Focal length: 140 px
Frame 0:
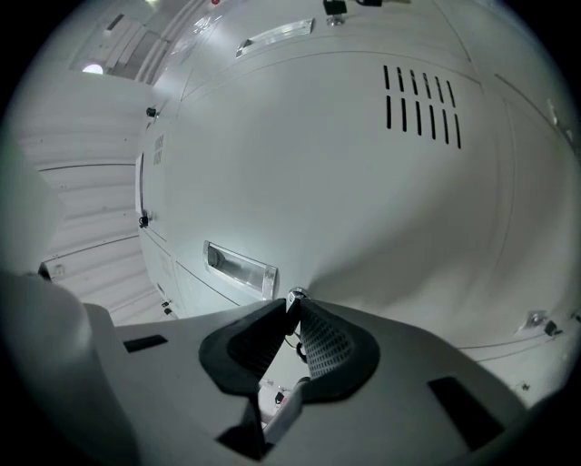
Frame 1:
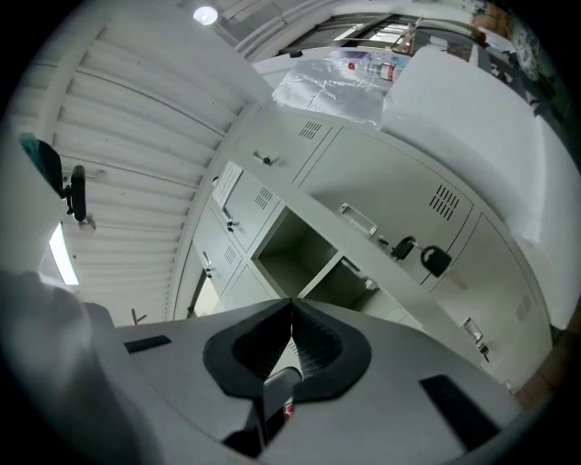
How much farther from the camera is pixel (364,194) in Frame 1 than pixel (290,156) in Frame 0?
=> 21.5 cm
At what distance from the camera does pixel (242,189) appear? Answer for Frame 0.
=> 12.5 cm
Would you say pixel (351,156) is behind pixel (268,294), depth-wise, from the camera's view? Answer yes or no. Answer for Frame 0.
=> No
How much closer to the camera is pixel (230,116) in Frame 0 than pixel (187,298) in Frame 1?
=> 212.7 cm
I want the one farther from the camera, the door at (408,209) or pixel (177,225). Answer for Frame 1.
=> Pixel (177,225)
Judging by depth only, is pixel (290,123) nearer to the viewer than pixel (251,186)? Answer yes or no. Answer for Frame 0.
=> Yes
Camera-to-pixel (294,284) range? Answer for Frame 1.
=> 54.1 cm
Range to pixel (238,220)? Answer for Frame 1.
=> 54.5 cm
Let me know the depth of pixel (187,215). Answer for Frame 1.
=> 161.1 cm
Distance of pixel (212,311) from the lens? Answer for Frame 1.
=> 197.6 cm
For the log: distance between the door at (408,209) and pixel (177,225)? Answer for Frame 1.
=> 231.1 cm
